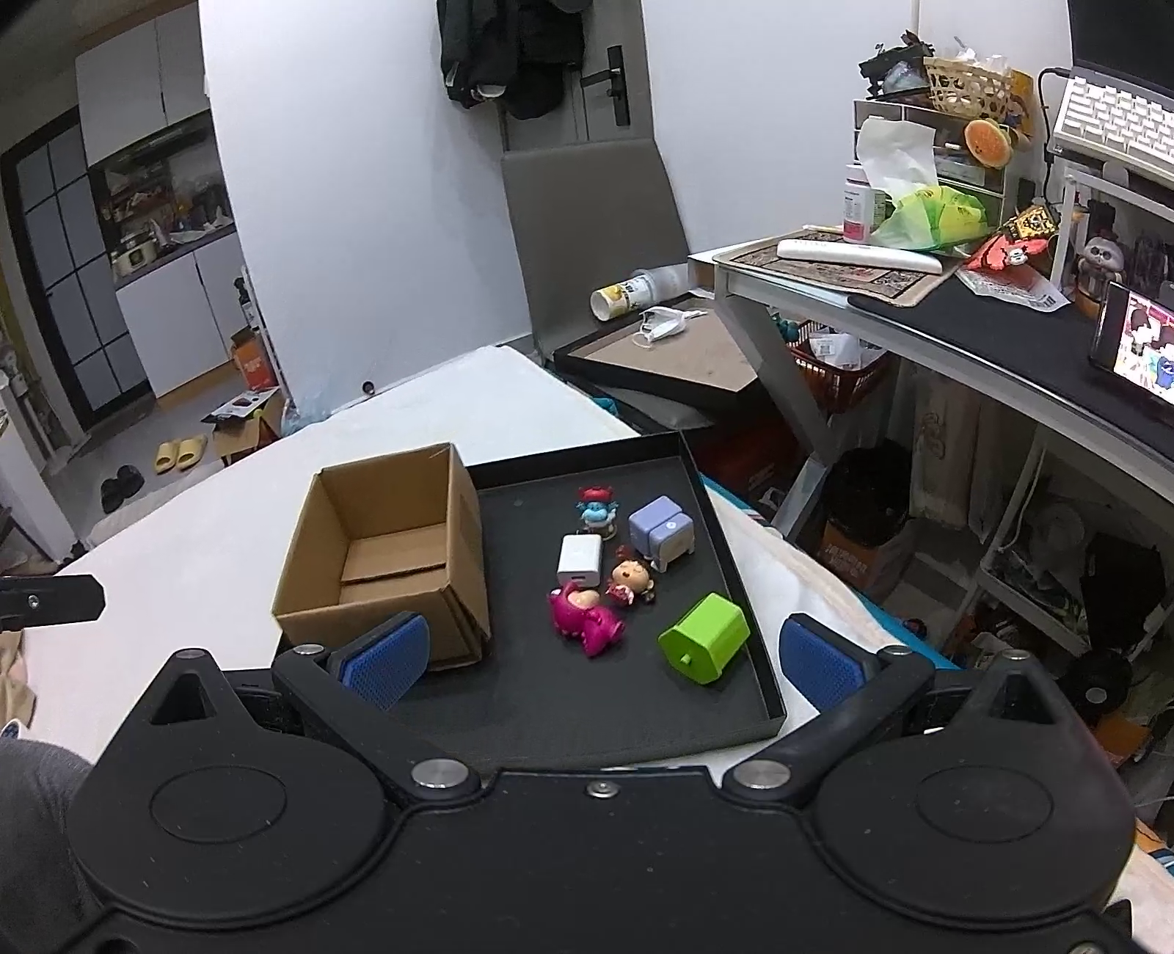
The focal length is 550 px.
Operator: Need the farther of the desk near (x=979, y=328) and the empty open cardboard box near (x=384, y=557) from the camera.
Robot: empty open cardboard box
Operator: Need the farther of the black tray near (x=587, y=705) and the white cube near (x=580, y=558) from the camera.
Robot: white cube
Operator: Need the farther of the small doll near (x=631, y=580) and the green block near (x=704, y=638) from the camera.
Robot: small doll
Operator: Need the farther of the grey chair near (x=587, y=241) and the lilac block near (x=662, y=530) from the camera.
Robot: grey chair
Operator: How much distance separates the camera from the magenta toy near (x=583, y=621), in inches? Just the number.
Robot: 17.0
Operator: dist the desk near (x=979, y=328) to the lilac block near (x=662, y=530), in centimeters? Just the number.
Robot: 31.8
